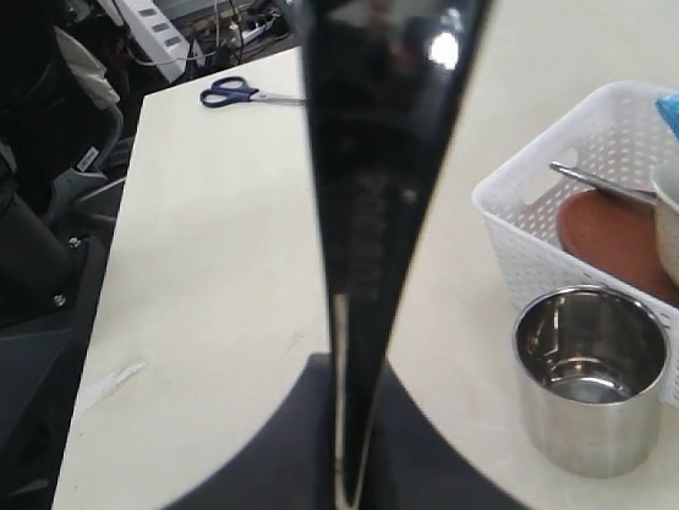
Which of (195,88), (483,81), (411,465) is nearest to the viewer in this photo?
(411,465)

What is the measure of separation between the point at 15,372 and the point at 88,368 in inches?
2.64

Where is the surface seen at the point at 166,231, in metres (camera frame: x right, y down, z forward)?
(-0.165, -0.022, 0.574)

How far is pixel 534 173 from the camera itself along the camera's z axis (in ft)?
1.27

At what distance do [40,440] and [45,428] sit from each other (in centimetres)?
1.2

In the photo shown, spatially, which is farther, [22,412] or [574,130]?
[22,412]

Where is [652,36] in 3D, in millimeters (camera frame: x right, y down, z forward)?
(298, -209, 580)

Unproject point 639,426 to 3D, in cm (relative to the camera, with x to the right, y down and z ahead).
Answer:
(13.4, 7.7, 27.5)

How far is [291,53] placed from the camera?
0.78 metres

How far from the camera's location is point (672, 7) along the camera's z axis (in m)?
0.61

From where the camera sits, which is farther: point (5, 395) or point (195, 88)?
point (195, 88)

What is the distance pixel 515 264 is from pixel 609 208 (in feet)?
0.24

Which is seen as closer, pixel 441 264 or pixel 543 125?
pixel 441 264

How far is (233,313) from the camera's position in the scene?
0.47 meters

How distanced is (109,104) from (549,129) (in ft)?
5.13

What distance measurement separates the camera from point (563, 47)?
2.006 ft

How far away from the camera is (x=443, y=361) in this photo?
39.0cm

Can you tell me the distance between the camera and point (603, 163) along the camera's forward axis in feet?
1.37

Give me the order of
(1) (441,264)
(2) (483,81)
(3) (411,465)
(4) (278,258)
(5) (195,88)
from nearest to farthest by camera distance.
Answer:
(3) (411,465) → (1) (441,264) → (4) (278,258) → (2) (483,81) → (5) (195,88)

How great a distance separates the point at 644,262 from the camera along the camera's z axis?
0.34 m

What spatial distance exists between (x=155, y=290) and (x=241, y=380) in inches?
5.56

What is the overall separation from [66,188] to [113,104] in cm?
27.2

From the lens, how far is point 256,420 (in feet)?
1.30
